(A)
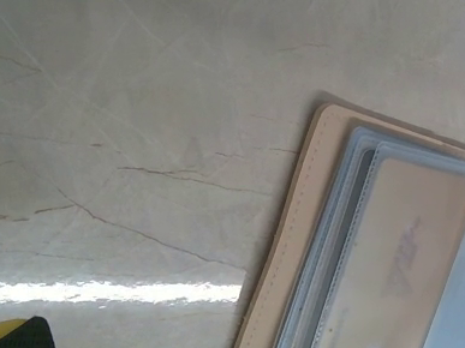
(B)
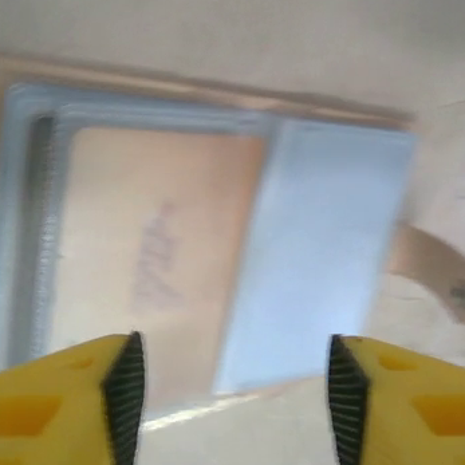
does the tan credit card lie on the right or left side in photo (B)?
left
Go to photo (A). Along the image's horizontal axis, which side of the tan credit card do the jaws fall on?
left
